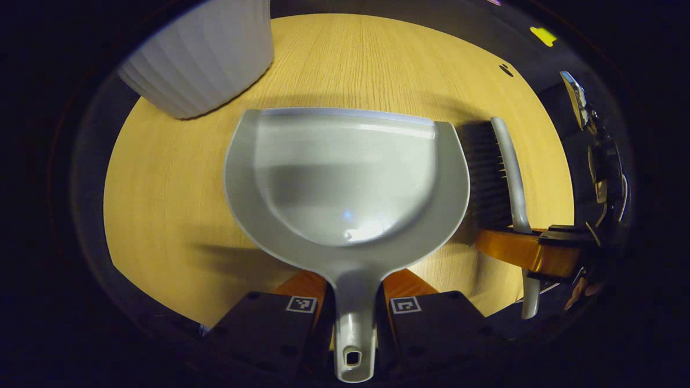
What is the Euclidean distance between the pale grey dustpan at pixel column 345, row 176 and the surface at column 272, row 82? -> ~0.145 m
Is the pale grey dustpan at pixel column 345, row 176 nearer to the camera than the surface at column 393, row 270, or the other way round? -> the surface at column 393, row 270
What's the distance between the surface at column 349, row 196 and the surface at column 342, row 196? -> ~0.007 m
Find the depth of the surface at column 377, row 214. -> ~0.160 m
